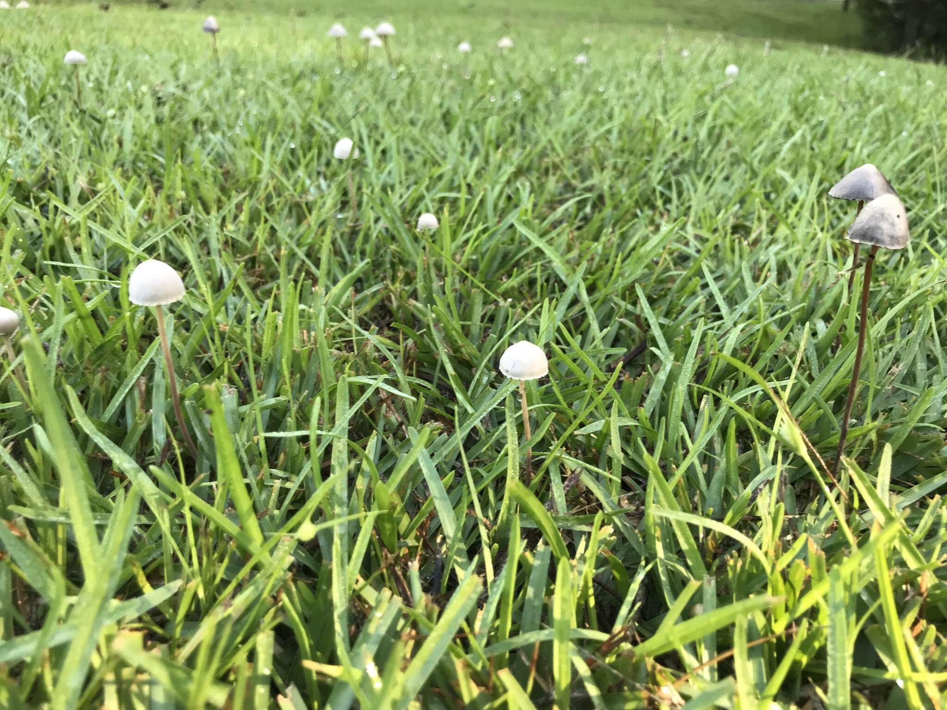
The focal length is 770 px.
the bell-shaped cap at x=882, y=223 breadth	19 mm
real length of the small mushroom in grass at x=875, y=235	89 mm
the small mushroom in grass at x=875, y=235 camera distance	232 mm
